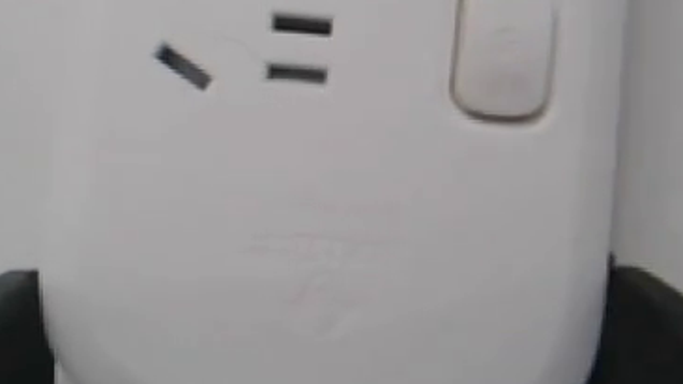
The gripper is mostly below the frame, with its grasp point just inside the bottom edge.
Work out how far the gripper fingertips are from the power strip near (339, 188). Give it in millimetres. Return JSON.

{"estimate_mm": 26}

